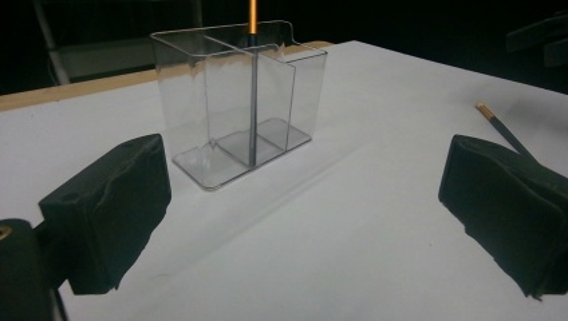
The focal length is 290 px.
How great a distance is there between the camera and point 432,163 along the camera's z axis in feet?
0.910

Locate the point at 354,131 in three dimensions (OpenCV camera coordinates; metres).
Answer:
(0.077, -0.032, 0.318)

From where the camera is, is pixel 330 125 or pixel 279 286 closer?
pixel 279 286

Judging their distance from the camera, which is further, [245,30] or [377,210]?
[245,30]

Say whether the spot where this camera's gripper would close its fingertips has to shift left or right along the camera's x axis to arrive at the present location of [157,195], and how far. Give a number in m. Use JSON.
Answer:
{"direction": "left", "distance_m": 0.040}

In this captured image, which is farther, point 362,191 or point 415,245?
point 362,191

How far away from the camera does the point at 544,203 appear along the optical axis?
6.1cm

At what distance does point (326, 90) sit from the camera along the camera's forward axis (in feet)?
1.364

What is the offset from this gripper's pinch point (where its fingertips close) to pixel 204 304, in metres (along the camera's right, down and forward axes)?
(-0.046, 0.078, 0.041)

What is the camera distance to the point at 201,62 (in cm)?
16.6

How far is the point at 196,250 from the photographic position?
17.5cm

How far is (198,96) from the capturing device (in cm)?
17.7

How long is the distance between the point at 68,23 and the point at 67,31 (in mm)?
41

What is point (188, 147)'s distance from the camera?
8.41 inches

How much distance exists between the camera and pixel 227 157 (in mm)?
215

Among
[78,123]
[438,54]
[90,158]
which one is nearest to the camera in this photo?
[90,158]

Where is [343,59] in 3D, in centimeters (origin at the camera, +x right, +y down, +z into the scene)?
(11.3, -19.3, 55.3)

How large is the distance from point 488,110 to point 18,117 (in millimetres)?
542

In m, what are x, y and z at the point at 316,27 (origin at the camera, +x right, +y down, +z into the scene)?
(0.168, -0.685, 1.488)

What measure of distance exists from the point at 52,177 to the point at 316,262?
207 millimetres

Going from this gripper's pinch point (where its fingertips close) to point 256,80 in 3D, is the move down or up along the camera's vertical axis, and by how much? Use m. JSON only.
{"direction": "up", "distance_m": 0.050}

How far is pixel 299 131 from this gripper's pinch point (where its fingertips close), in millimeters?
165

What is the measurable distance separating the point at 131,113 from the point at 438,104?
0.394 metres

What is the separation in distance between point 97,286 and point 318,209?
16.6cm

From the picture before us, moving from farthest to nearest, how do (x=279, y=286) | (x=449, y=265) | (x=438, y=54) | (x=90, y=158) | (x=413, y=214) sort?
(x=438, y=54), (x=90, y=158), (x=413, y=214), (x=449, y=265), (x=279, y=286)

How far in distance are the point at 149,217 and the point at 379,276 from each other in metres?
0.142

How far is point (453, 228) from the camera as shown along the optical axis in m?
0.209
